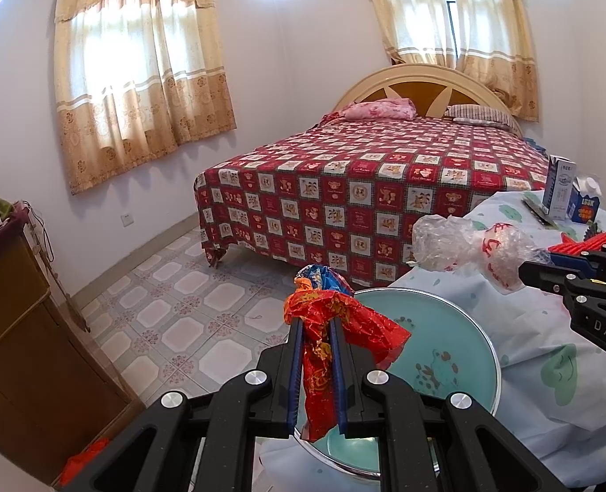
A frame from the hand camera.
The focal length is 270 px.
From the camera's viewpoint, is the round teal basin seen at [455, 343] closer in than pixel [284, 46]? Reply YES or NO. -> YES
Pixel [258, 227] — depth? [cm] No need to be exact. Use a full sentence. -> The range from the camera to pixel [258, 227] is 123 centimeters.
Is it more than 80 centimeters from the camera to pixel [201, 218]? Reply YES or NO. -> YES
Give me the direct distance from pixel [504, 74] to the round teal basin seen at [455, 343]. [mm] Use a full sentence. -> The 3D distance between pixel [504, 74] and the round teal basin seen at [455, 343] comes to 2708 millimeters.
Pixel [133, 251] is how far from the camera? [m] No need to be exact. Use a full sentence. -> Measured from the camera, pixel [133, 251] is 1.79 meters away.
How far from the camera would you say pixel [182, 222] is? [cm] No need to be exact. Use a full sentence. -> Pixel [182, 222] appears at a camera distance of 214 centimeters.
